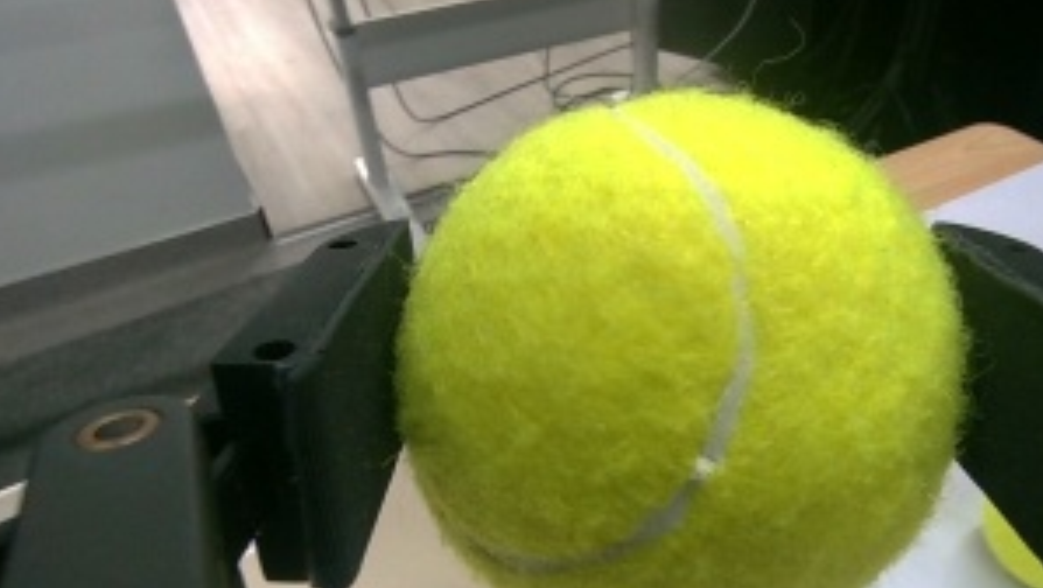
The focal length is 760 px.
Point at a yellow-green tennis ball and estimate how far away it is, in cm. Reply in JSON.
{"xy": [684, 337], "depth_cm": 7.8}
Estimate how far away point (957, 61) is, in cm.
151.4
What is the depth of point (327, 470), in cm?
8.0
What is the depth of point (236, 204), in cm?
166.0
